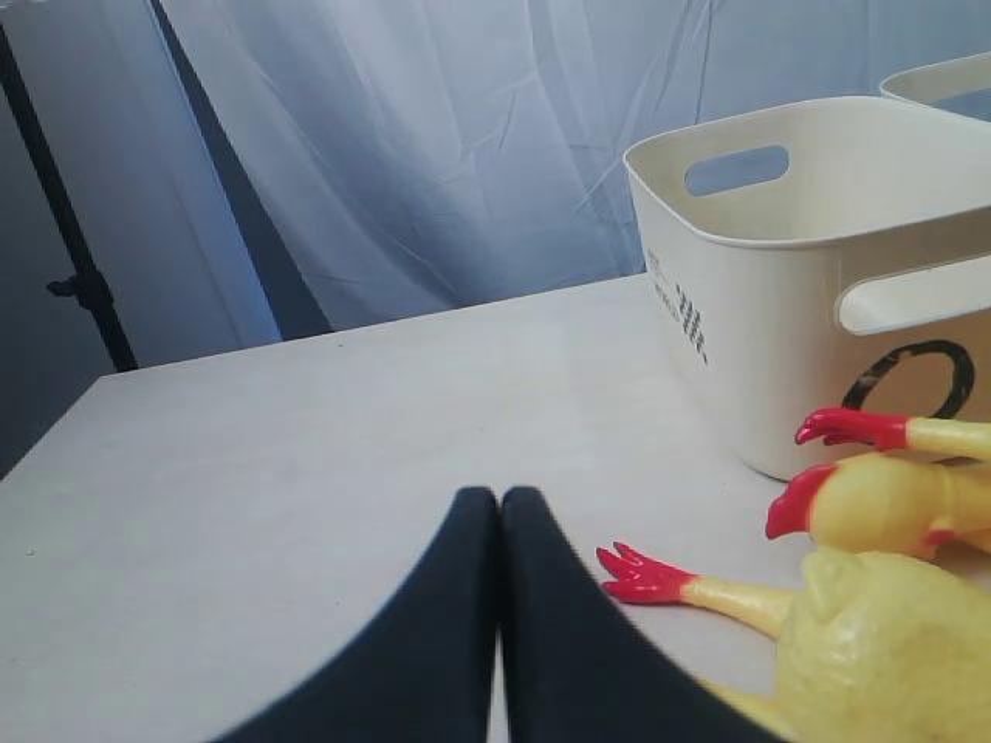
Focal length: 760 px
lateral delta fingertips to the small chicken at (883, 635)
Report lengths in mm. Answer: 119 mm to the right
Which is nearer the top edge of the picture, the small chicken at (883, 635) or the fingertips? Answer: the fingertips
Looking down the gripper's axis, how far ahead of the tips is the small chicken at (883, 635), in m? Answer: 0.090 m
